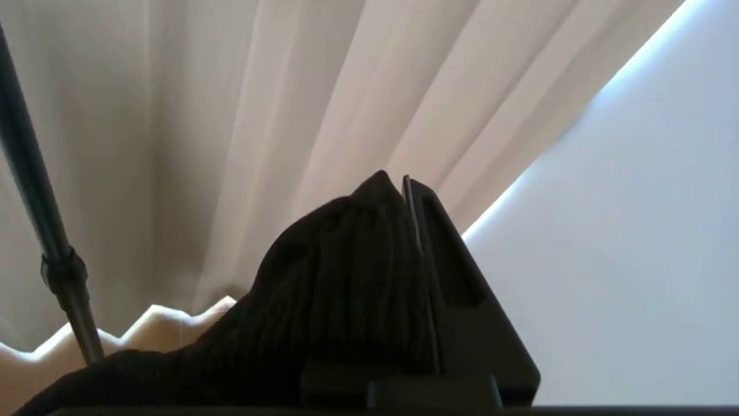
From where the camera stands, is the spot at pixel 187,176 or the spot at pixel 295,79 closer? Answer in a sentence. Of the spot at pixel 187,176 and the spot at pixel 295,79, the lower depth value goes to the spot at pixel 295,79.
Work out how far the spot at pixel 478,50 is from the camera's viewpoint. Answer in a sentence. Relative to the camera, the spot at pixel 478,50 sits at a depth of 25.8 inches.
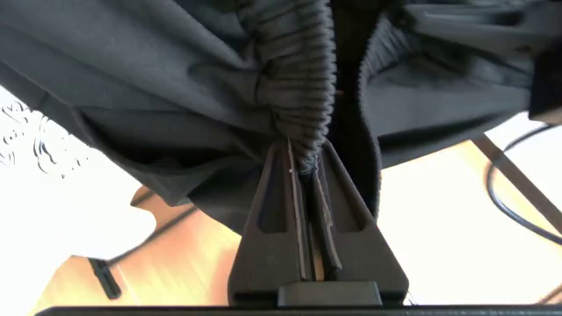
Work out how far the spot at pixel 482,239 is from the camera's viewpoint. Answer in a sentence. Relative to the camera, the spot at pixel 482,239 sits at a depth of 50.0 inches.
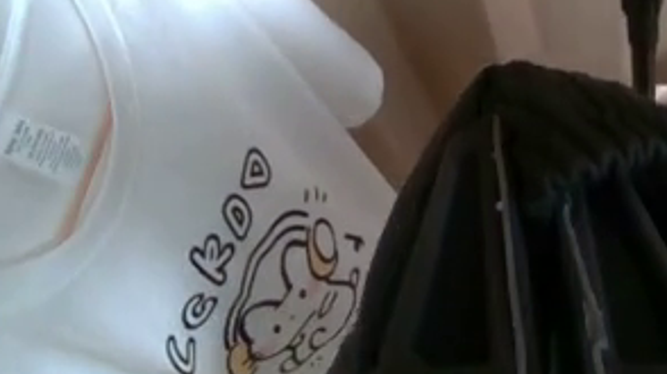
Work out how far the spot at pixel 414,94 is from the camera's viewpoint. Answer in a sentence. Relative to the camera, the spot at pixel 414,94 sits at a depth of 39.5 inches.
